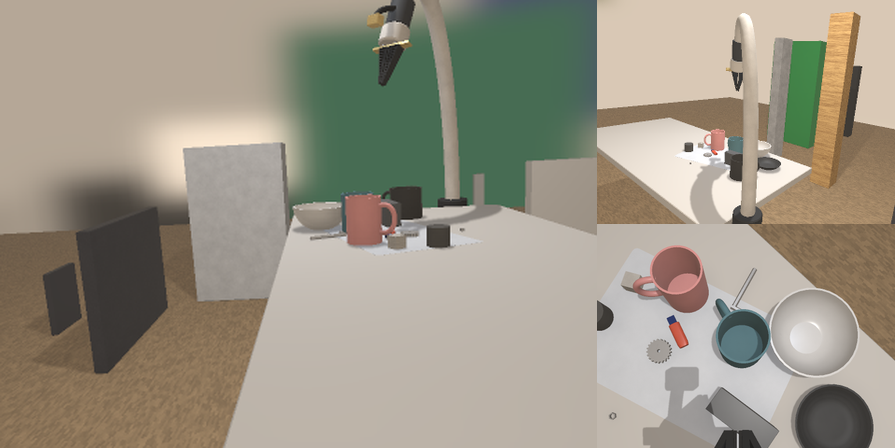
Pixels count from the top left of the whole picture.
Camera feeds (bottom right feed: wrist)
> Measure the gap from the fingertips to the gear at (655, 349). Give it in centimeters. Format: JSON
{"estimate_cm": 36.7}
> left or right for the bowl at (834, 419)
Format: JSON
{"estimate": "right"}
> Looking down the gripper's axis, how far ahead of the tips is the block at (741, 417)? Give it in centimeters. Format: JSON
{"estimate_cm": 25.0}
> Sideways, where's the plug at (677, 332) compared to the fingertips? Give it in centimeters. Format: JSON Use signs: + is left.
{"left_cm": 10.0}
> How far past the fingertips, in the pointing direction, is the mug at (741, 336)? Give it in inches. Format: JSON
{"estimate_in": 13.8}
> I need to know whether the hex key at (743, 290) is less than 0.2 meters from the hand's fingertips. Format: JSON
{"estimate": false}
